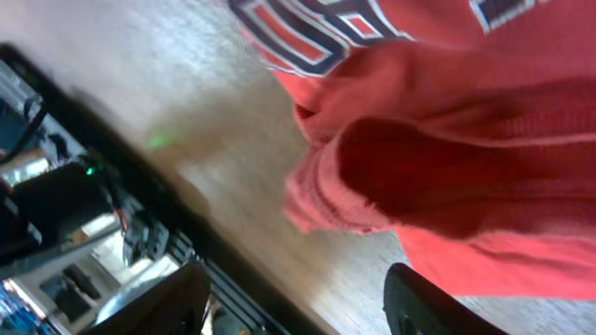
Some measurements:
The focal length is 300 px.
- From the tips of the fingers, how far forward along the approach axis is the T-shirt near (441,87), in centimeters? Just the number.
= 3.0
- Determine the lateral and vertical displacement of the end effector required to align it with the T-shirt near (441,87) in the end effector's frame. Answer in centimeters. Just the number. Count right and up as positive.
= [4.9, 5.3]
